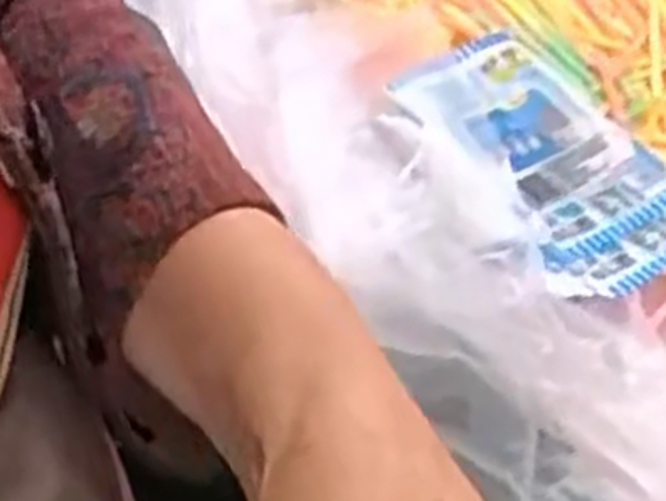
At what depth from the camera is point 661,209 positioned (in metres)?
0.430

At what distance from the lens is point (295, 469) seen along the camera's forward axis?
0.267 metres

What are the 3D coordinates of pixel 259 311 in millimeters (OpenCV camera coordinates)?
(-18, 15, 299)

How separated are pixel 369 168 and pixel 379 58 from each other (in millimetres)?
64

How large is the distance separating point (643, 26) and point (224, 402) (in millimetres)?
308

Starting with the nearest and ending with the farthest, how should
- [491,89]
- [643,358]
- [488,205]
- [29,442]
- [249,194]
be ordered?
[29,442] < [249,194] < [643,358] < [488,205] < [491,89]

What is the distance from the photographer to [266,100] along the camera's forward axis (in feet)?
1.520

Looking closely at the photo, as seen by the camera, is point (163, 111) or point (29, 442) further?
point (163, 111)

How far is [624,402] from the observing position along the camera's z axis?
0.351 metres

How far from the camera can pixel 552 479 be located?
33.8cm

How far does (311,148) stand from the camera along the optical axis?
0.449 m

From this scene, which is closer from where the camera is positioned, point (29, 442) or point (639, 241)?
point (29, 442)

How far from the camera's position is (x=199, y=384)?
1.036ft

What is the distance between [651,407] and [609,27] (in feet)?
0.748

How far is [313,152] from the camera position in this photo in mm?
449

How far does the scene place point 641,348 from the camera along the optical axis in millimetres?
375

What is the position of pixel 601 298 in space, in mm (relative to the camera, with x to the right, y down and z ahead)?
(87, 16, 394)

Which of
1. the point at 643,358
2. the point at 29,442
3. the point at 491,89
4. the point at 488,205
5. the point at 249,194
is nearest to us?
the point at 29,442

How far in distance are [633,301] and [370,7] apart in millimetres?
184

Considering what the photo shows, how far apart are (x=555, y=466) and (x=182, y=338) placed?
0.368 feet

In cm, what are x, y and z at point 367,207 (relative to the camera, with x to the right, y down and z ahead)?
(1.2, -1.5, 43.1)

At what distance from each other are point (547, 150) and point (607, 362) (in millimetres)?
104
